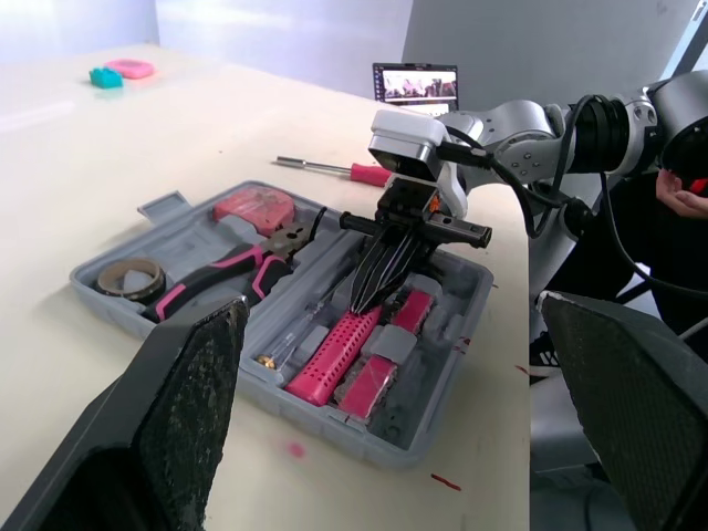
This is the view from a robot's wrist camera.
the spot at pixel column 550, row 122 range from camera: 32.8 cm.
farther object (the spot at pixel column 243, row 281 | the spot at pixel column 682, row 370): The spot at pixel column 243, row 281.
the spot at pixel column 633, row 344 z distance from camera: 7.1 cm.
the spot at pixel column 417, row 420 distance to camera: 23.0 cm.
